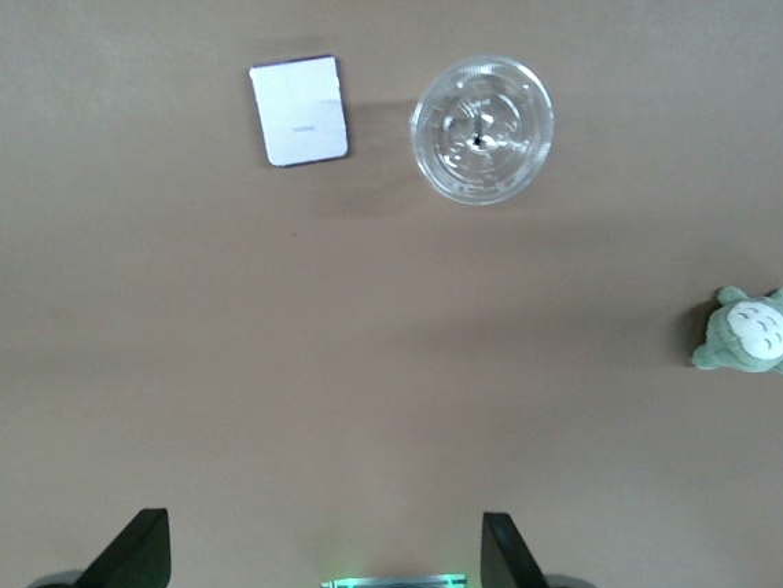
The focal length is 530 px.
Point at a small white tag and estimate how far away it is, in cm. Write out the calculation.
Position in the image: (297, 92)
Edge pixels: (259, 117), (341, 105)
Size in the image = sqrt((341 - 259)^2 + (117 - 105)^2) = 83 px
Actual size: about 7.5 cm
Distance from the camera = focal length * actual size / size in the image = 530 * 7.5 / 83 = 47.9 cm
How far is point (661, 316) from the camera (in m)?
0.58
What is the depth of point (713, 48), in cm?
48.5
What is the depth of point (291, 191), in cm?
51.8
